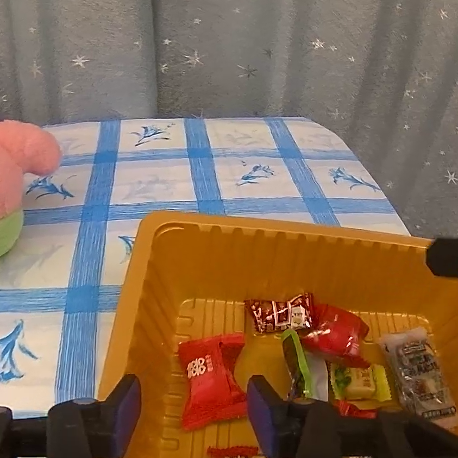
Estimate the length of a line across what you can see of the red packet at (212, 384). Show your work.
True span ≈ 5.9 cm
Opposite edges: (210, 336), (215, 423)
Span in pixels = √((215 - 210)² + (423 - 336)²) = 87 px
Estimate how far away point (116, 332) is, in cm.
22.6
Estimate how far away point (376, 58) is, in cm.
55.0
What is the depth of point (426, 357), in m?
0.262
